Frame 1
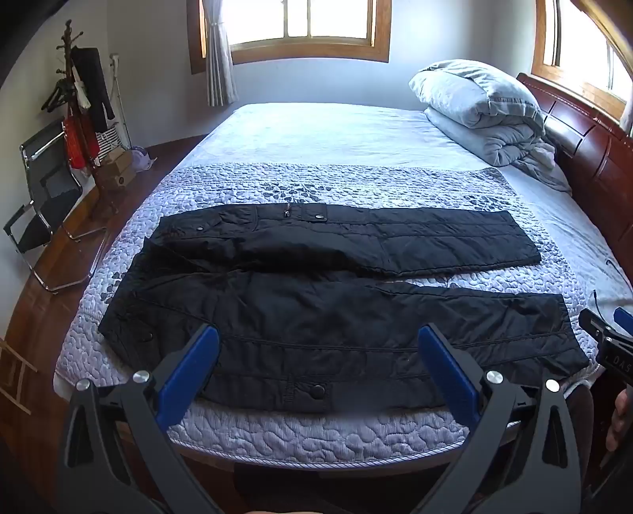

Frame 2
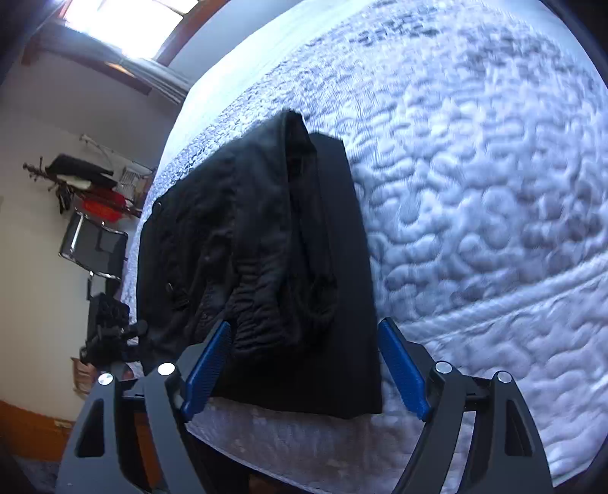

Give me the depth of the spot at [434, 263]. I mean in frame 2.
approx. 0.136 m
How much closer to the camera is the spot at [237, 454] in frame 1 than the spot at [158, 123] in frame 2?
1.531 m
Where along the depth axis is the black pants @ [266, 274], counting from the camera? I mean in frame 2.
approx. 0.126 m
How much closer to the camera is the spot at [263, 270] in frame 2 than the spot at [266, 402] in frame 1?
0.134 m
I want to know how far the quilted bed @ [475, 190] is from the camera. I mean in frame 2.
approx. 0.120 m
